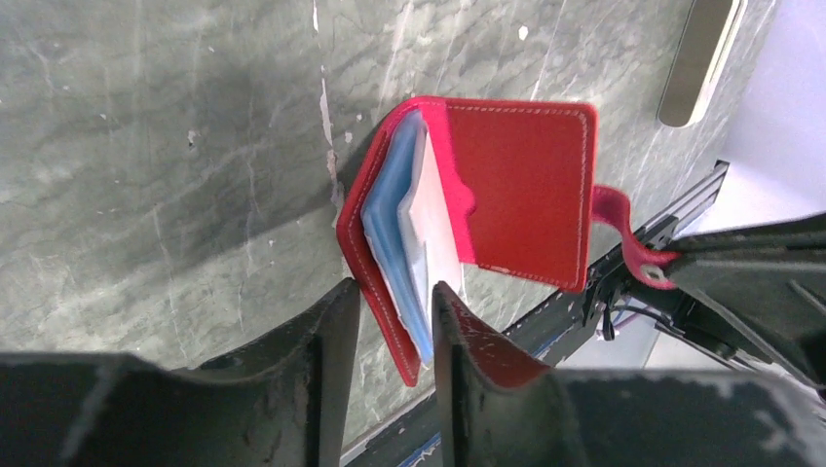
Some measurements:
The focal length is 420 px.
With respect to the fingers, the wallet seen at 514,146 is located on the right.
To be level with the wallet seen at 514,146, the gripper must still advance 4.4 cm.
